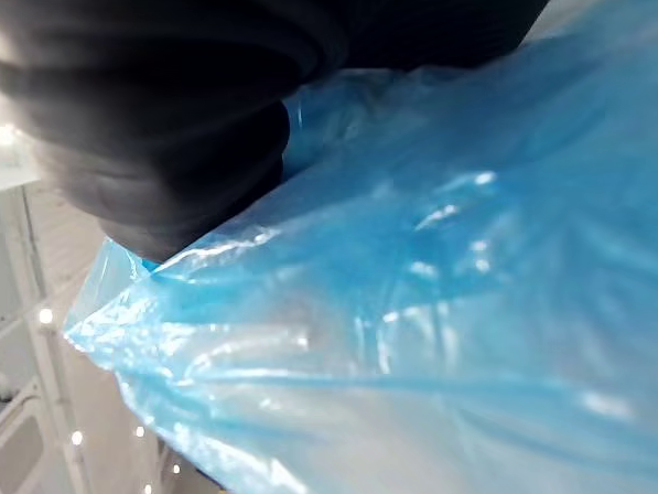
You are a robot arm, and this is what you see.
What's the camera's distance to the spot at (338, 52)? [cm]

6.3 cm

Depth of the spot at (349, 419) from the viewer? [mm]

75 mm

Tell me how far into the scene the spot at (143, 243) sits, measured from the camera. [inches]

3.2 in

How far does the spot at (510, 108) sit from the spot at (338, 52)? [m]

0.063 m

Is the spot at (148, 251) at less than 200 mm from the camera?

yes

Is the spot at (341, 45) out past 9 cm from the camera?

no

